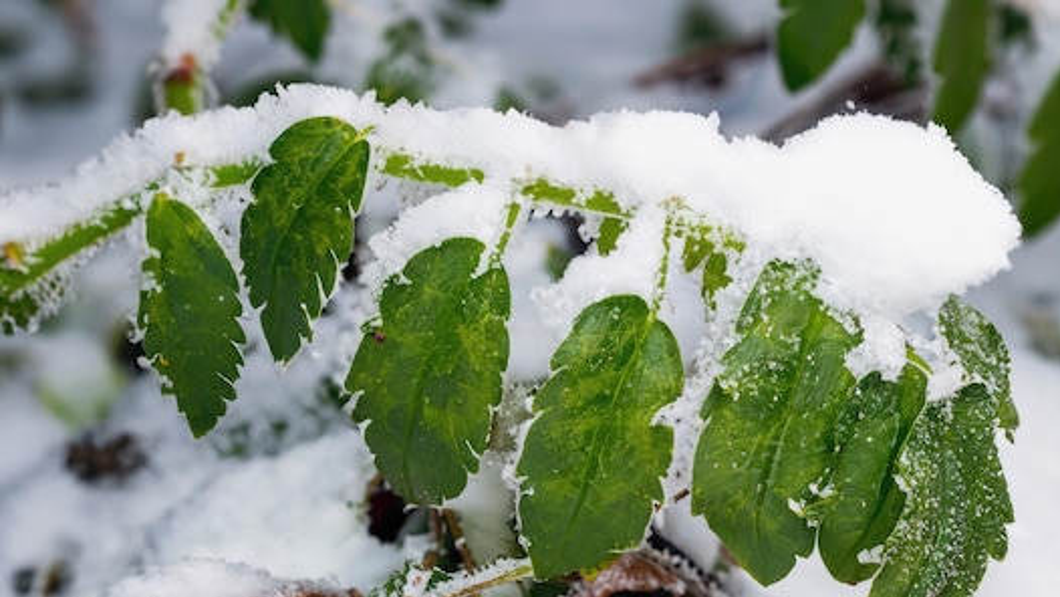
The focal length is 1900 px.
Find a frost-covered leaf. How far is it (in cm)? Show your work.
Pixel: (770, 424)
Edges: (746, 569), (799, 271)
Apparent span = sqrt((799 - 746)^2 + (569 - 271)^2) = 303 px
Actual span: about 5.0 cm
Depth = focal length * actual span / apparent span = 1900 * 5.0 / 303 = 31.4 cm
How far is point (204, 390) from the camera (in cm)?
33.1
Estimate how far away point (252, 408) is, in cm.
44.2
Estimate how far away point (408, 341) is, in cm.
31.9
